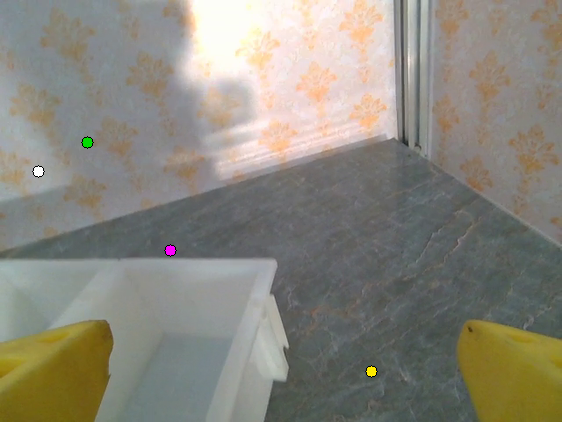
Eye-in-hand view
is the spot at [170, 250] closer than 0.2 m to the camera no
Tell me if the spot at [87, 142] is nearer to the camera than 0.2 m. no
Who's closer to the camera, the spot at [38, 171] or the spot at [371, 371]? spot at [371, 371]
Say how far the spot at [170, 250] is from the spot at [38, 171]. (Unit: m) 0.234
